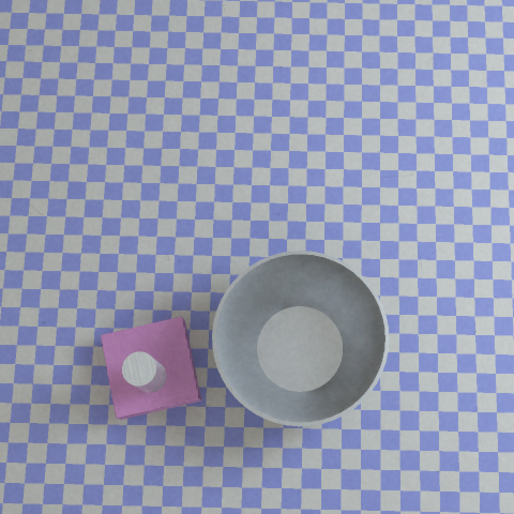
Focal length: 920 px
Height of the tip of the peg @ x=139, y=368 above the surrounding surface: 59 mm
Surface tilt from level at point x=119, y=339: 0 deg
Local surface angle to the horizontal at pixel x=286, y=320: 0 deg
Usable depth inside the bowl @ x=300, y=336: 69 mm
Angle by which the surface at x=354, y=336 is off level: 56 deg
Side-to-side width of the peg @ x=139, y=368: 26 mm
